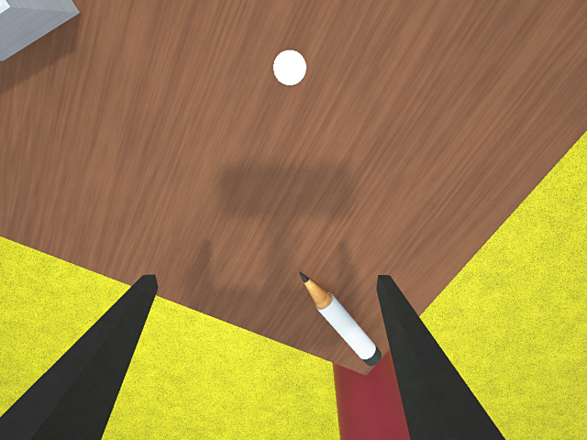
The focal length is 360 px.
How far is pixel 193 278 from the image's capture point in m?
0.276

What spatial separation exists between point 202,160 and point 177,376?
1.544 meters

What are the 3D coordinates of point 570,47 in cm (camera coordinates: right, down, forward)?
(15.3, -9.6, 19.9)

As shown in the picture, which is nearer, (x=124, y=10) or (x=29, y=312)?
(x=124, y=10)

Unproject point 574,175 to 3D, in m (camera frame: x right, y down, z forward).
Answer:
(0.855, -0.135, 1.094)

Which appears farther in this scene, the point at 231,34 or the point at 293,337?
the point at 293,337

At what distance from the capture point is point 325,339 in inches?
11.98

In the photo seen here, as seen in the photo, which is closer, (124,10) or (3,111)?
(124,10)

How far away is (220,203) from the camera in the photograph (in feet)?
0.807

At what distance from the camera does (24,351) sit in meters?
1.477

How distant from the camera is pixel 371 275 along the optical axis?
0.273 m

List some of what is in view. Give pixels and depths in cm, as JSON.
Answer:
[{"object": "marker", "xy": [343, 323], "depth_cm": 27.5}, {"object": "coin", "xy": [289, 67], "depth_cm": 20.4}]

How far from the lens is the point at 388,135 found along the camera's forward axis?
223 millimetres

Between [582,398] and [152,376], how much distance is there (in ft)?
6.125

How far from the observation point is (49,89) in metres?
0.213

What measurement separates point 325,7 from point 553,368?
1.823 meters

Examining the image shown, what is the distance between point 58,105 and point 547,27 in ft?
0.927

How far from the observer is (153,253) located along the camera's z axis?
26.6 centimetres
